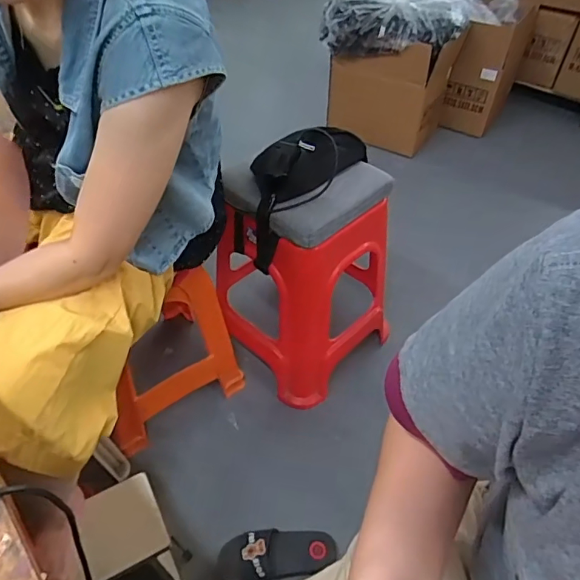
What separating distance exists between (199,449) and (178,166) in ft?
2.374

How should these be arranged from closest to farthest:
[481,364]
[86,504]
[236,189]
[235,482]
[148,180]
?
[481,364] → [148,180] → [86,504] → [236,189] → [235,482]

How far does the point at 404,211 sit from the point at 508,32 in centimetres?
89.5

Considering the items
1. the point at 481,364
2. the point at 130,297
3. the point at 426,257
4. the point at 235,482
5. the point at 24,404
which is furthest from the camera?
the point at 426,257

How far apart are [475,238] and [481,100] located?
26.36 inches

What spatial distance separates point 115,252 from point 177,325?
80.2 centimetres

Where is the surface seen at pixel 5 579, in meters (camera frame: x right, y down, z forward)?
(-0.179, 0.183, 0.307)

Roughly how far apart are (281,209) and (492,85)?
161.6 centimetres

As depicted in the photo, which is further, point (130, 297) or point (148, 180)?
point (130, 297)

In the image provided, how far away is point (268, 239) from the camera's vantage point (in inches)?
38.74

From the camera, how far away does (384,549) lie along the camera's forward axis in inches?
11.15

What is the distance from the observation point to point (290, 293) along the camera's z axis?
1.057 meters

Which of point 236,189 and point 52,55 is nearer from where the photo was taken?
point 52,55

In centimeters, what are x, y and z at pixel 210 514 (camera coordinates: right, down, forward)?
(-16.9, 48.0, 104.2)

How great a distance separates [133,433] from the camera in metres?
1.101

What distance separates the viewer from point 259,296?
150.9 centimetres

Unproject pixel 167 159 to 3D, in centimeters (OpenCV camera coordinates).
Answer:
(-14.6, -15.5, 57.7)

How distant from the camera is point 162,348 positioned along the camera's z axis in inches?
53.58

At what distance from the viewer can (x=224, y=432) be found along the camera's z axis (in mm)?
1177

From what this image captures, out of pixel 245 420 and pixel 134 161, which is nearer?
pixel 134 161

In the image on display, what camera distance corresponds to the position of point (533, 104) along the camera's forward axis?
2.372 m

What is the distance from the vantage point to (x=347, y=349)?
1209 mm

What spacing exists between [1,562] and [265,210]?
0.731 metres
